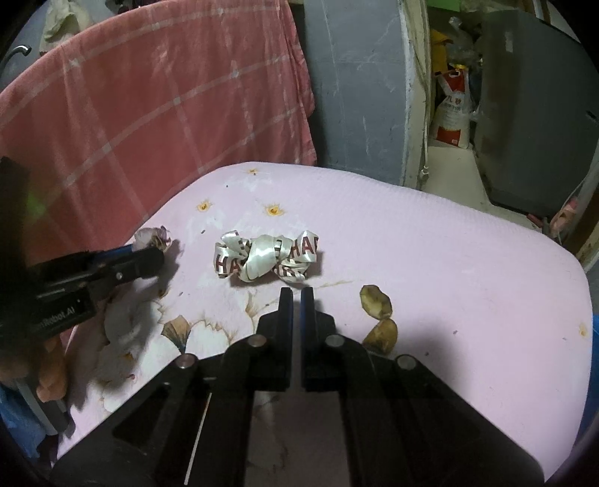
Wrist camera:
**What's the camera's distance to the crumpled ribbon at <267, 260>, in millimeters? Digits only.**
129

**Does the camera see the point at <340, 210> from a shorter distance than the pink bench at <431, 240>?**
nope

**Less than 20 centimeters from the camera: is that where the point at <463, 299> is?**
yep

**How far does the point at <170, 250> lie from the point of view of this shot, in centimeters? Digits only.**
17.8

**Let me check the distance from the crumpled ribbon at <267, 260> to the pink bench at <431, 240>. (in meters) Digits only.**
0.112

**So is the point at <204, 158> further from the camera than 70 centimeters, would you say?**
nope

